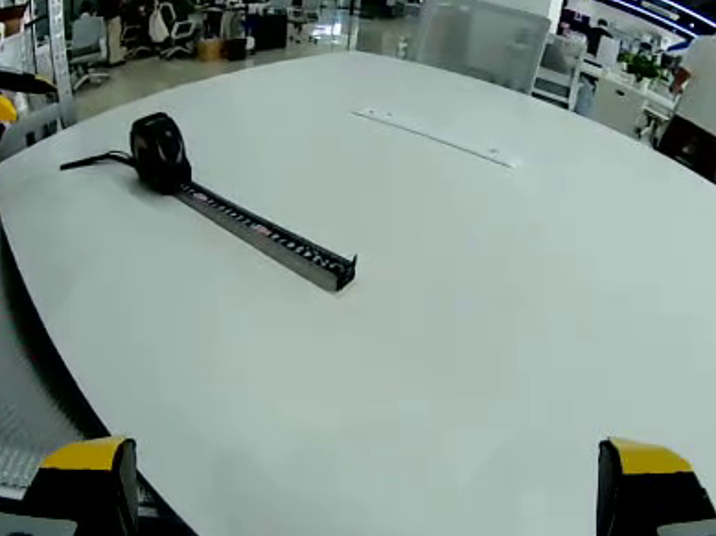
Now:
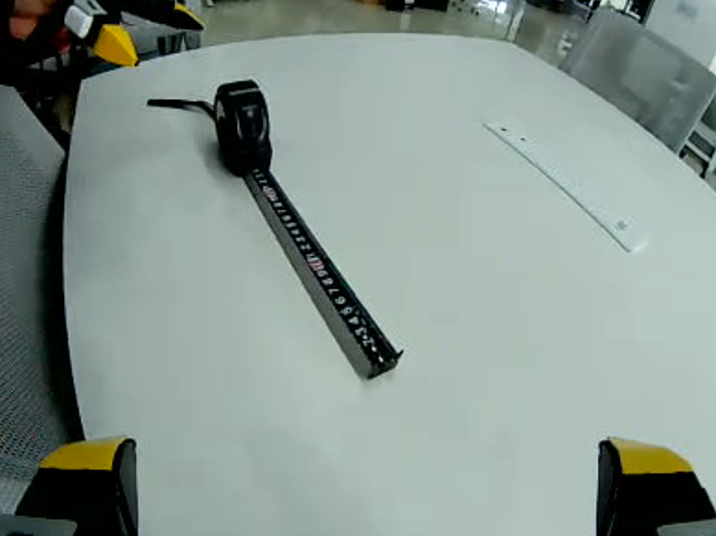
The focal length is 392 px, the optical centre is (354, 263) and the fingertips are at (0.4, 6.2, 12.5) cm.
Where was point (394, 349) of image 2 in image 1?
[348, 259]
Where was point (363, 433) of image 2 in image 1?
[349, 328]
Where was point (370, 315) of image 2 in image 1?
[319, 246]
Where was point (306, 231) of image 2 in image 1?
[242, 210]
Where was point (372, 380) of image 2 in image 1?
[340, 291]
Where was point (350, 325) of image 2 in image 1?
[306, 257]
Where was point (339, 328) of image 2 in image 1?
[297, 264]
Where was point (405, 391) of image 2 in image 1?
[369, 291]
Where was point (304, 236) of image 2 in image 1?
[242, 215]
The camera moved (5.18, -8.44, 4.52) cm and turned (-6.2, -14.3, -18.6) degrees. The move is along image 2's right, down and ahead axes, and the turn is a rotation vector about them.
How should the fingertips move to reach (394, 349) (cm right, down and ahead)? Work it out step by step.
Same point in image 1: (348, 259)
Lens distortion: small
Without the rotation = (348, 259) rotated by (6.2, 14.3, 18.6) degrees = (455, 231)
Parallax in y = 231 - 349 = -118 px
Pixels from centre = 231 - 263 = -32 px
Depth = (focal length · move down - pixels from centre · move ahead) / parallax = (392 · (-8.44) - (-32) · 4.52) / (-118) = (-3308.48 - (-144.64)) / (-118) = -3163.84 / (-118) = 26.8 cm
Right of the camera = (x - centre x) · depth / focal length = (394 - 354) · 26.8 / 392 = 2.7 cm
Down from the camera = (y - centre y) · depth / focal length = (349 - 263) · 26.8 / 392 = 5.9 cm
From the fingertips = (right, down, depth) - fingertips = (2.7, 5.9, 26.8) - (0.4, 6.2, 12.5) = (2.3, -0.3, 14.3) cm
Between the fingers? no
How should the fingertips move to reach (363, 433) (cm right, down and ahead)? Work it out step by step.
Same point in image 1: (349, 328)
Lens distortion: too large to triangulate
Depth by eye ≈ 24.2 cm
Right of the camera ≈ 0.6 cm
Down from the camera ≈ 11.2 cm
From the fingertips = (right, down, depth) - fingertips = (0.6, 11.2, 24.2) - (0.4, 6.2, 12.5) = (0.2, 5.0, 11.7) cm
Between the fingers? no
